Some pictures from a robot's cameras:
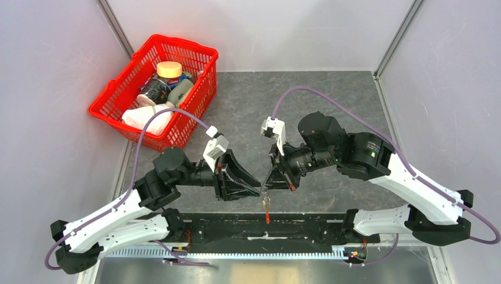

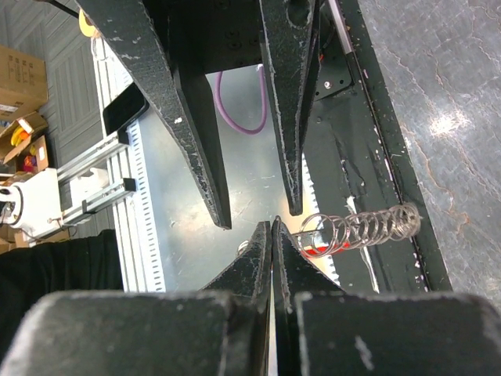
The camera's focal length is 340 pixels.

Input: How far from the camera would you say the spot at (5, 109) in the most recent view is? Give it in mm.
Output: 2658 mm
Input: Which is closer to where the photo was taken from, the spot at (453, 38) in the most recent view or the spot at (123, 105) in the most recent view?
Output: the spot at (453, 38) in the most recent view
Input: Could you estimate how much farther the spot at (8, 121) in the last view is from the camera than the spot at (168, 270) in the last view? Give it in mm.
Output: 2113 mm
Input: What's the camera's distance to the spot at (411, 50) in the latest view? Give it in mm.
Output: 438 mm
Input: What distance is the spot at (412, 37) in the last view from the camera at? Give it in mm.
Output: 439 mm
